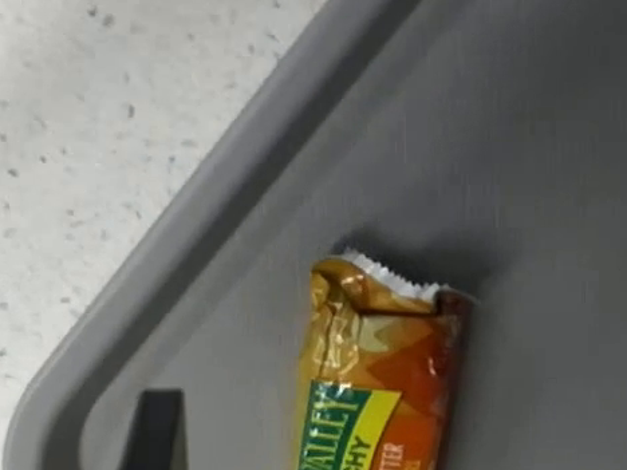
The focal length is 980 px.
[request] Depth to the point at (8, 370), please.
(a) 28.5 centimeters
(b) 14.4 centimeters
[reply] a
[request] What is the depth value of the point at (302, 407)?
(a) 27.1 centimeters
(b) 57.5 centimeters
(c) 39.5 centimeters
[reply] a
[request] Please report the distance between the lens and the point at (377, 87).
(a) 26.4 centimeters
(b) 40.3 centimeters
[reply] a
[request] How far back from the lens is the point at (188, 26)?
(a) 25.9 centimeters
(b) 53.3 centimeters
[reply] a
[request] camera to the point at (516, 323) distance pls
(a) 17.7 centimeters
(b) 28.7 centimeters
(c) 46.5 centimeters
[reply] b
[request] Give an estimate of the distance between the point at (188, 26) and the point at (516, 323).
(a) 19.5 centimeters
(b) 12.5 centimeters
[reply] b
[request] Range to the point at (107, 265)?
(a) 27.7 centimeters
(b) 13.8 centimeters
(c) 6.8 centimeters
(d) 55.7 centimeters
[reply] a
